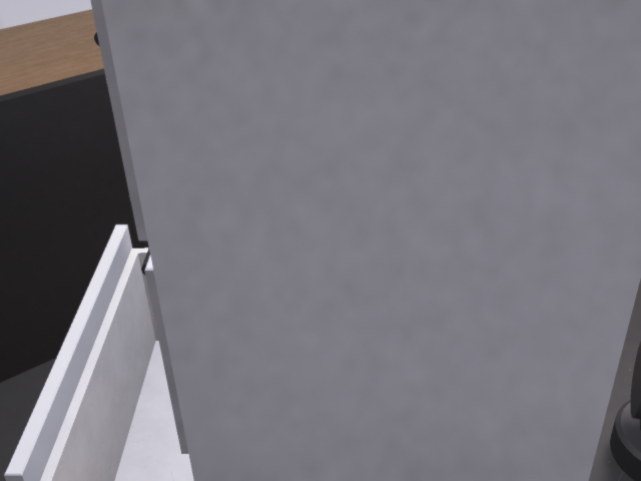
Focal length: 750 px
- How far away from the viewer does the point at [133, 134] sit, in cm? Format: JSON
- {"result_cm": 33.2}
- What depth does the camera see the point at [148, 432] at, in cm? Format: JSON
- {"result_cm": 71.5}
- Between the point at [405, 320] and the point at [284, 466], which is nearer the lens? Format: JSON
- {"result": "point at [405, 320]"}
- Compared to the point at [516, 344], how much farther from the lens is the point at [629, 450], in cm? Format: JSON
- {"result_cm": 26.3}
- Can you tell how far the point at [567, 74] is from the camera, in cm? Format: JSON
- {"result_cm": 31.4}
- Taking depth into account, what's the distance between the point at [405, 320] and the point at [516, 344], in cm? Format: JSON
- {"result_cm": 6.2}
